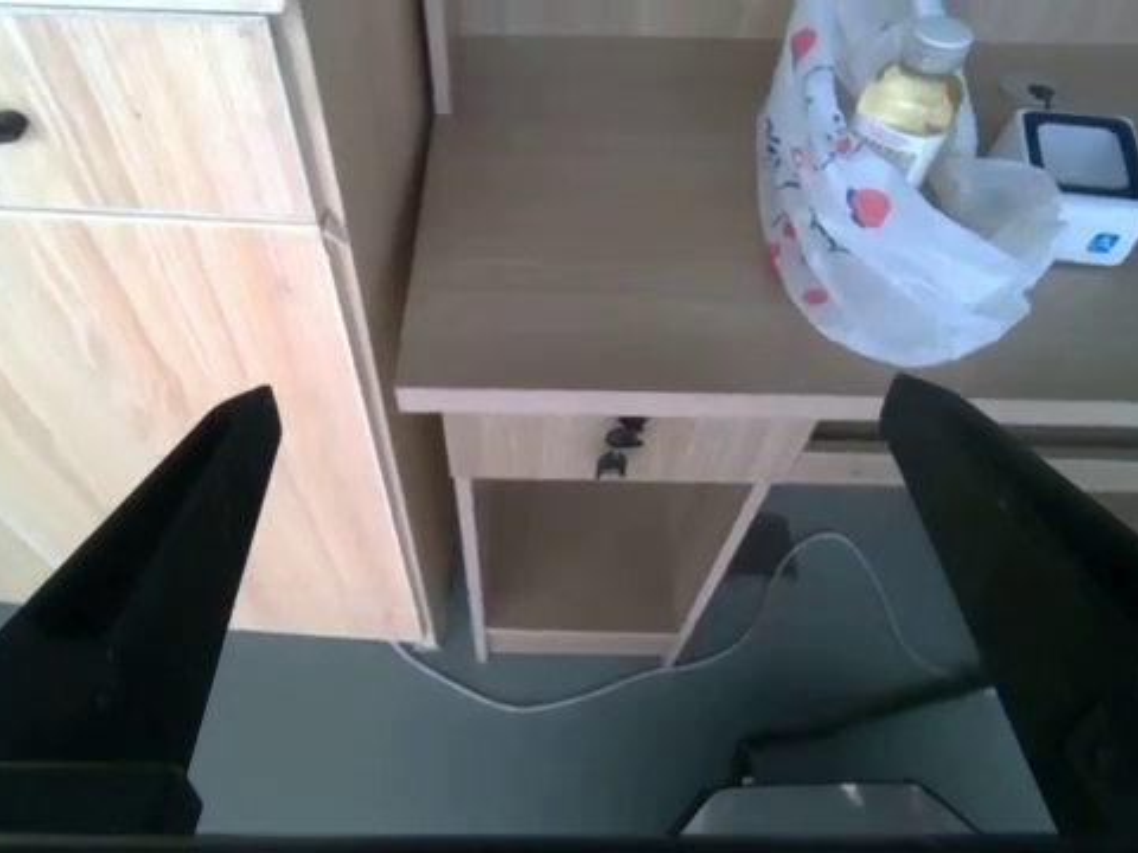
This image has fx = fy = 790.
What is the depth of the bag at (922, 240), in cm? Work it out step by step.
Actual size ≈ 23.7 cm
Opposite edges: (778, 70), (1002, 334)
Size in the image = sqrt((1002 - 778)^2 + (334 - 70)^2) = 346 px
Depth = focal length * actual size / size in the image = 790 * 23.7 / 346 = 54.1 cm
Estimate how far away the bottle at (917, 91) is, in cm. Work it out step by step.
Actual size ≈ 5.6 cm
Opposite edges: (883, 72), (957, 114)
Size in the image = sqrt((957 - 883)^2 + (114 - 72)^2) = 85 px
Depth = focal length * actual size / size in the image = 790 * 5.6 / 85 = 52.0 cm
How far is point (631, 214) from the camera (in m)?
0.662
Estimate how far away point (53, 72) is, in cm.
41.4
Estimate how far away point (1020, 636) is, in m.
0.096
